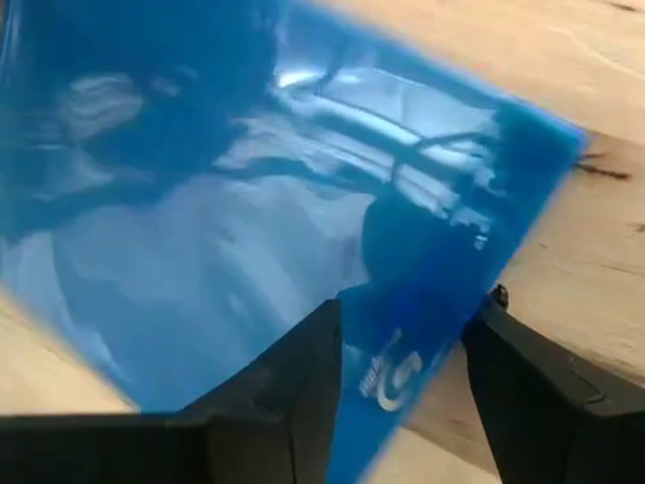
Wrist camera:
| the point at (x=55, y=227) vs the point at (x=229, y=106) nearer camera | point at (x=229, y=106) |
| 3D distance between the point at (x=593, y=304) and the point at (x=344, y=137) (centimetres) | 6.7 |
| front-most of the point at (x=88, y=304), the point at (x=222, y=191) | point at (x=222, y=191) |
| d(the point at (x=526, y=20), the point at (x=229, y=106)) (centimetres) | 7.6 |
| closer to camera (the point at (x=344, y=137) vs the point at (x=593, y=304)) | point at (x=593, y=304) |
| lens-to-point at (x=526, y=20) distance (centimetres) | 8.3 |
